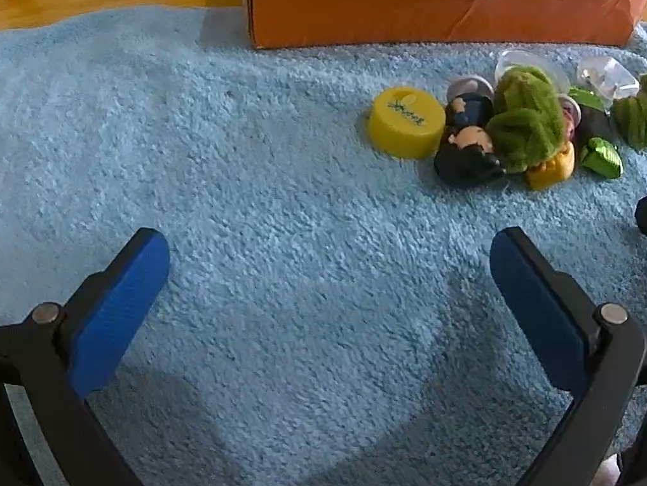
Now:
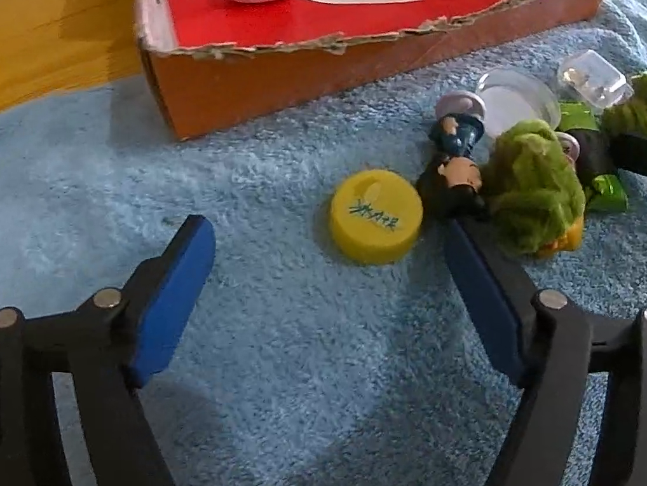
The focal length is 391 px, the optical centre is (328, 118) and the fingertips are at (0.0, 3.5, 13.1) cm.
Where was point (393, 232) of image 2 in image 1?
[418, 127]
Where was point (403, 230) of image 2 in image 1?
[427, 128]
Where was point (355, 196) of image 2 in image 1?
[393, 98]
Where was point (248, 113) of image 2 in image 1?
[313, 40]
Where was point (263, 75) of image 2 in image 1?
[331, 3]
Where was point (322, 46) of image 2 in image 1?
out of view
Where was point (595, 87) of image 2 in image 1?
[611, 86]
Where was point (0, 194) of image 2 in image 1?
[89, 60]
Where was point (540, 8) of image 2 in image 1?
[567, 12]
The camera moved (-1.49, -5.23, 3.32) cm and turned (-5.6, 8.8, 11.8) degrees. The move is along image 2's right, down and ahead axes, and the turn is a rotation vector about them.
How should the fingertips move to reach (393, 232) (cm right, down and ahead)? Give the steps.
Same point in image 1: (418, 127)
Lens distortion: small
Corrected for the turn = (418, 127) rotated by (5.6, -8.8, -11.8) degrees = (353, 77)
Parallax in y = 77 - 232 = -155 px
Pixels from centre = 77 - 118 = -41 px
Depth = (focal length * move down - pixels from centre * move ahead) / parallax = (391 * (-5.23) - (-41) * 3.32) / (-155) = (-2044.93 - (-136.12)) / (-155) = -1908.81 / (-155) = 12.3 cm
Right of the camera = (x - centre x) * depth / focal length = (393 - 328) * 12.3 / 391 = 2.0 cm
Down from the camera = (y - centre y) * depth / focal length = (232 - 118) * 12.3 / 391 = 3.6 cm
Offset = (right, down, depth) - fingertips = (2.0, 3.6, 12.3) - (0.0, 3.5, 13.1) = (2.0, 0.1, -0.8) cm
Would closing now pinch that exact spot? maybe
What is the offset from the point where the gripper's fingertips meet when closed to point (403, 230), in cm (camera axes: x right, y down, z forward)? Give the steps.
Same point in image 1: (427, 128)
Lens distortion: small
Corrected for the turn = (427, 128) rotated by (5.6, -8.8, -11.8) degrees = (362, 76)
Parallax in y = 76 - 230 = -154 px
Pixels from centre = 76 - 118 = -42 px
Depth = (focal length * move down - pixels from centre * move ahead) / parallax = (391 * (-5.23) - (-42) * 3.32) / (-154) = (-2044.93 - (-139.44)) / (-154) = -1905.49 / (-154) = 12.4 cm
Right of the camera: about 2.5 cm
Down from the camera: about 3.7 cm
Offset = (right, down, depth) - fingertips = (2.5, 3.7, 12.4) - (0.0, 3.5, 13.1) = (2.5, 0.2, -0.7) cm
Would closing now pinch that exact spot? maybe
